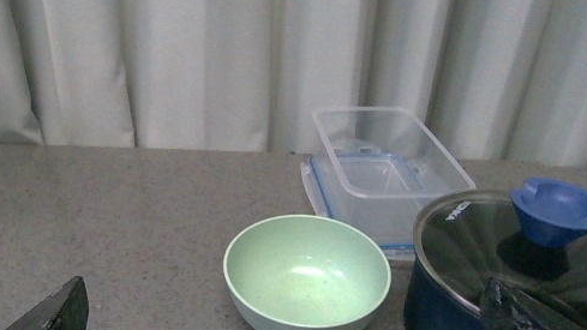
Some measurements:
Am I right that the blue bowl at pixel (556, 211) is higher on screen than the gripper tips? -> Yes.
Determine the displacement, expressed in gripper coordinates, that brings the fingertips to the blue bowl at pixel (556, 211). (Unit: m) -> 0.212 m to the right, 0.112 m down, 0.197 m forward.
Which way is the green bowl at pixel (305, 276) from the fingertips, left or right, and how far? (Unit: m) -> 0.056 m to the right.
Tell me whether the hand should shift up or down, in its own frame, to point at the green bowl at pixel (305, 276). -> Down.
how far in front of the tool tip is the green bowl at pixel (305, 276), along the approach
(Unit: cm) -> 26.9 cm.
